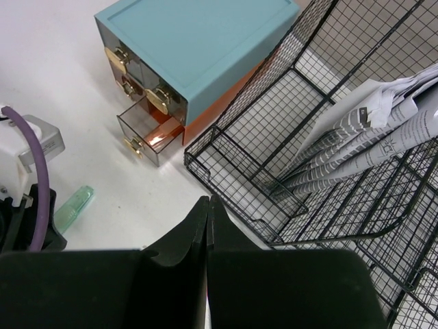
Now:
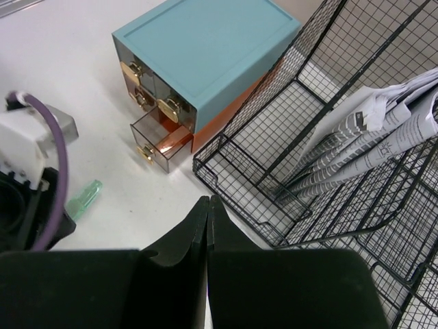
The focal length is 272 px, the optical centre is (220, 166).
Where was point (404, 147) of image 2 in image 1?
[409, 145]
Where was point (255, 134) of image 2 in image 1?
[250, 126]
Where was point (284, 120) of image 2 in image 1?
[280, 111]
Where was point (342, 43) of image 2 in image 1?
[343, 30]
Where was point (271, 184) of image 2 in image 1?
[266, 178]
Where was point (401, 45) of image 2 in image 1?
[405, 33]
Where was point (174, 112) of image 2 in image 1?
[164, 104]
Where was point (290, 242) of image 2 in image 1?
[285, 239]
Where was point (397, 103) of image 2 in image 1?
[405, 97]
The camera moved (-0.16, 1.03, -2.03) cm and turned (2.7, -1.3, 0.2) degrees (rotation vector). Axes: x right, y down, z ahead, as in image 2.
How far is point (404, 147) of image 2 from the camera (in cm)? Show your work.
Same point in image 1: (409, 145)
Lens distortion: small
With the camera's turn undone = (409, 145) rotated by (-2.7, 1.3, -0.2) degrees = (418, 157)
Shift in x = 418 - 404 = 14 px
Pixels from centre = 418 - 220 = 198 px
Depth = (focal length × move right - pixels from centre × move ahead) / shift = (272 × (-0.16) - 198 × (-2.03)) / 14 = (-43.52 - (-401.94)) / 14 = 358.42 / 14 = 25.6 cm
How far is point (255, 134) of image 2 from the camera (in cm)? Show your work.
Same point in image 1: (250, 126)
Lens distortion: small
With the camera's turn undone = (250, 126) rotated by (-2.7, 1.3, -0.2) degrees = (256, 139)
Shift in y = 139 - 134 = 5 px, too small to triangulate
Estimated depth ≈ 50.4 cm
